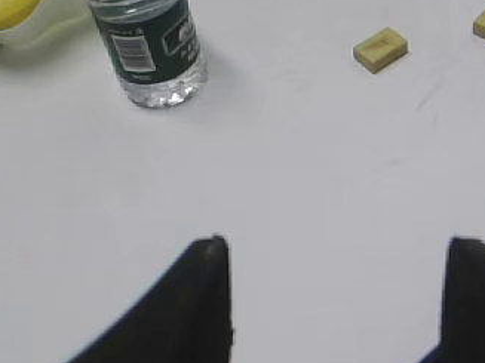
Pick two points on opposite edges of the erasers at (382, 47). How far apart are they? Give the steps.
Physical size ≈ 3.5 cm
Edges: (359, 63), (402, 36)
Size in the image = √((402 − 359)² + (63 − 36)²) = 51 px
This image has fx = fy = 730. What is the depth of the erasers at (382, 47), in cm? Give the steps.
Distance from the camera = focal length × physical size / size in the image = 730 × 3.5 / 51 = 50.1 cm
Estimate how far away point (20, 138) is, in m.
0.480
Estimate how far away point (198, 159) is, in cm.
45.6
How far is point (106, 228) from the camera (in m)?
0.425
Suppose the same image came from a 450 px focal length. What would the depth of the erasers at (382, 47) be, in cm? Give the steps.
Distance from the camera = focal length × physical size / size in the image = 450 × 3.5 / 51 = 30.9 cm
